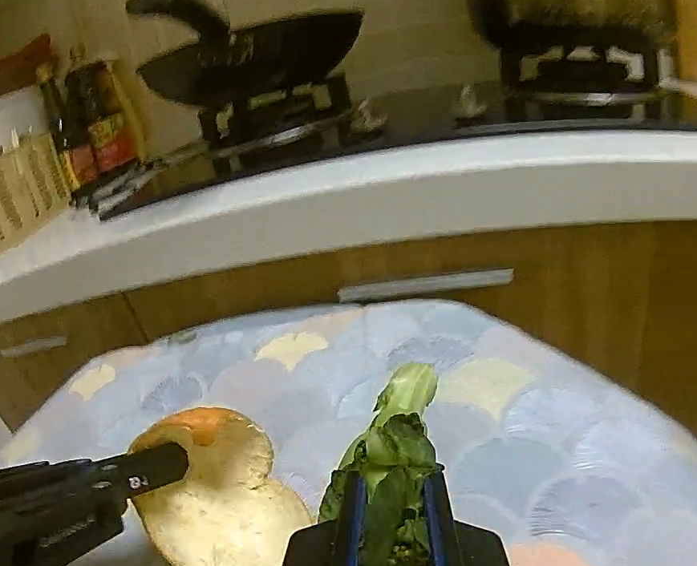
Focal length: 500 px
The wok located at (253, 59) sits 52.0 centimetres from the camera.
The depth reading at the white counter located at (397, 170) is 37.4 centimetres.
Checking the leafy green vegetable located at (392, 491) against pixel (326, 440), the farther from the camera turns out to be pixel (326, 440).
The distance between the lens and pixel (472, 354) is 31.7 centimetres.
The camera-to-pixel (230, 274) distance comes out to 43.6 centimetres.
